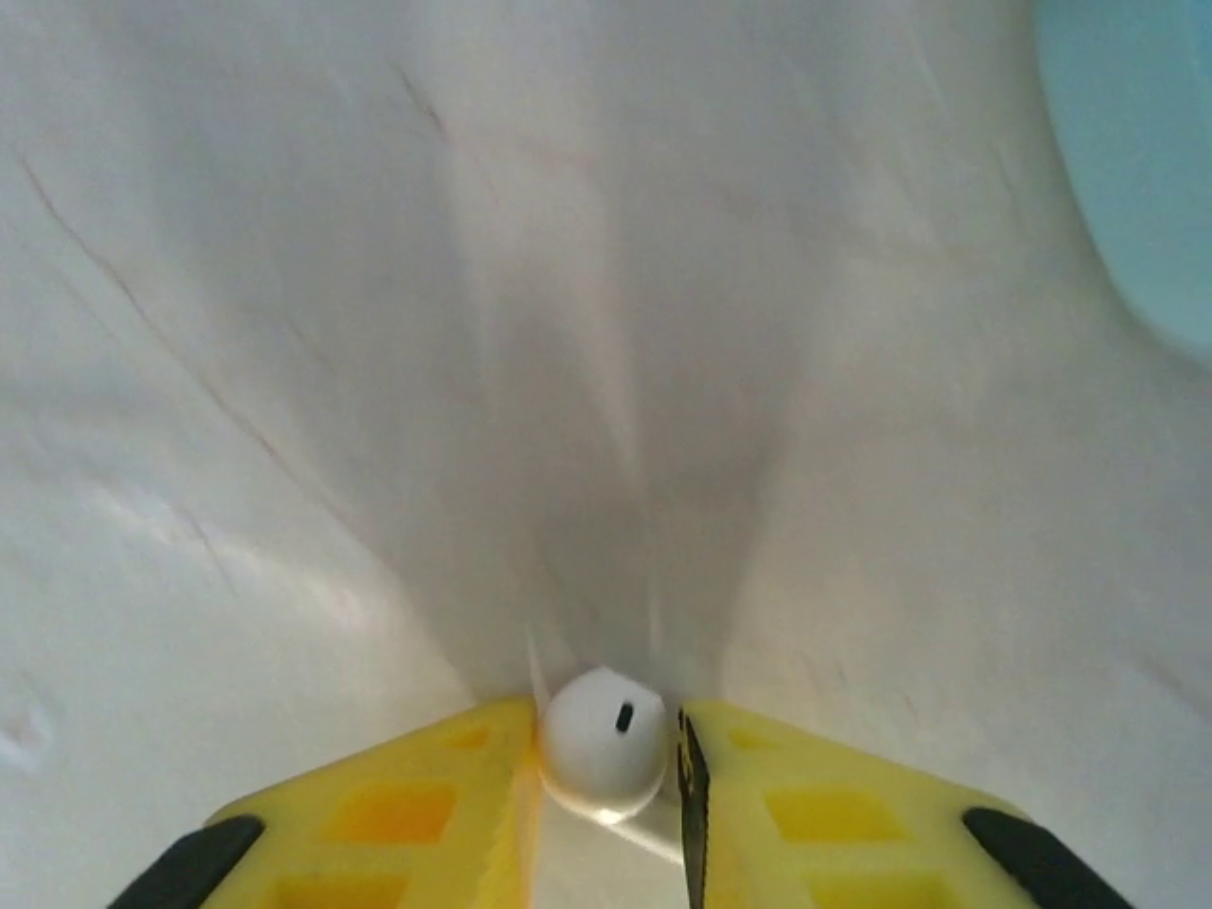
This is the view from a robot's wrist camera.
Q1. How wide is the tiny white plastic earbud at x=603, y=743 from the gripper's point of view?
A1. about 1.6 centimetres

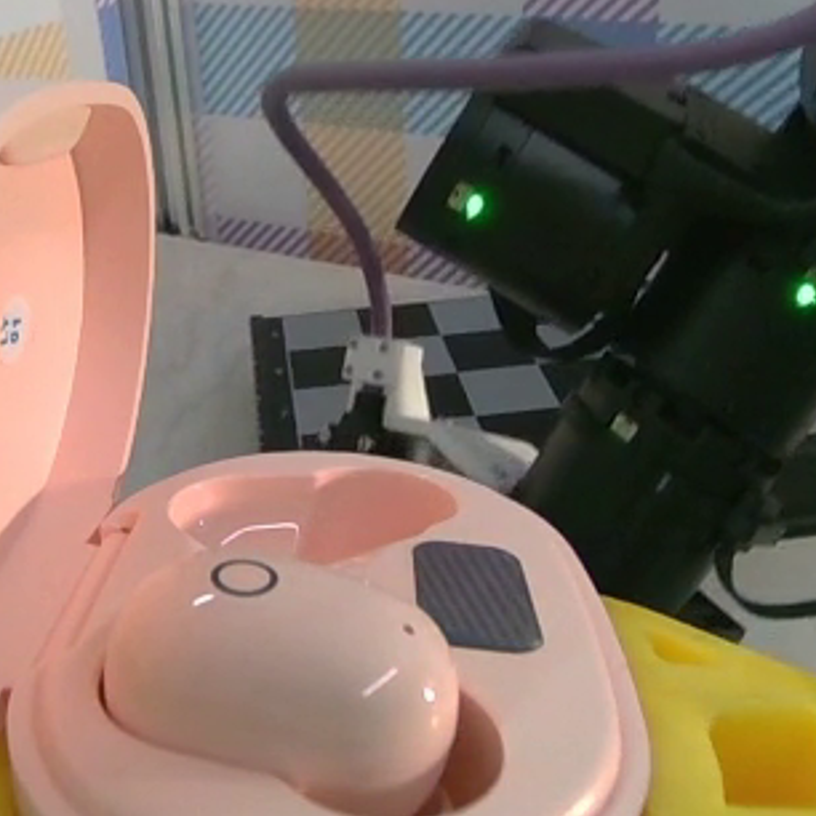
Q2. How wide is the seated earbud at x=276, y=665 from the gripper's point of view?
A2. about 1.3 centimetres

